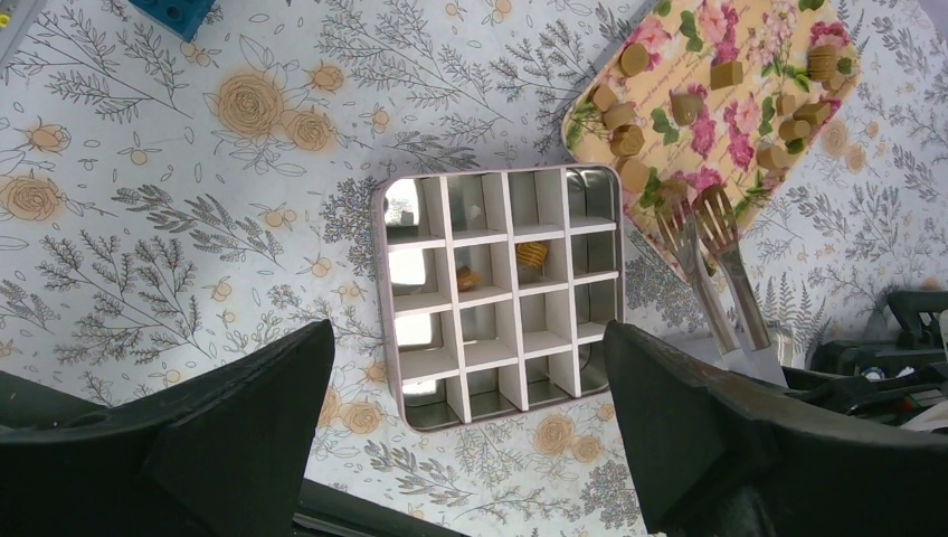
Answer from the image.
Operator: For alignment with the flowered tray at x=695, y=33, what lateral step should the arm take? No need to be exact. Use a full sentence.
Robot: The horizontal offset in the image from the tool tip to the flowered tray at x=695, y=33 is 20 cm right.
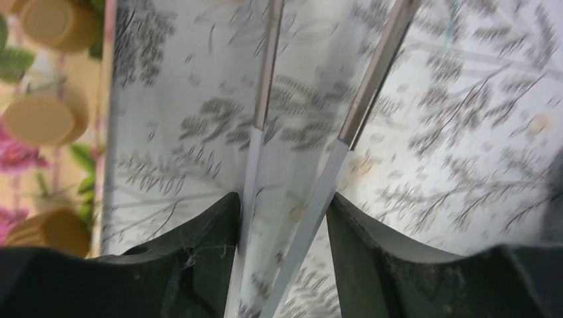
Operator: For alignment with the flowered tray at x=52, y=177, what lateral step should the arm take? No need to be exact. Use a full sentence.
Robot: The horizontal offset in the image from the tool tip to the flowered tray at x=52, y=177 is 11 cm left.
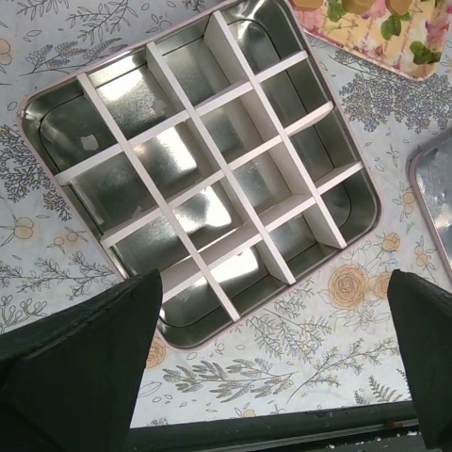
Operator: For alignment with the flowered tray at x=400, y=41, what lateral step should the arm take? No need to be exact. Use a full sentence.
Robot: The horizontal offset in the image from the tool tip to the flowered tray at x=400, y=41 is 11 cm right.
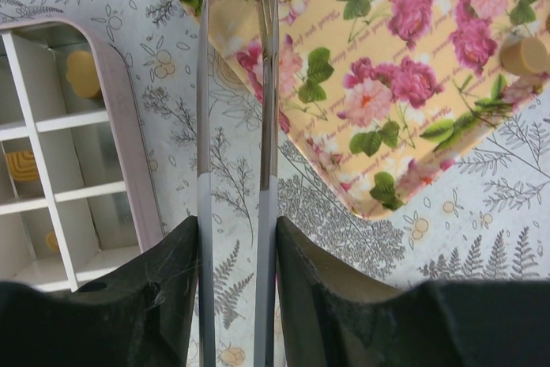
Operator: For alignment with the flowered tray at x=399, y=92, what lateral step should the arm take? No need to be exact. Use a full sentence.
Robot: The horizontal offset in the image from the tool tip to the flowered tray at x=399, y=92 is 11 cm right.
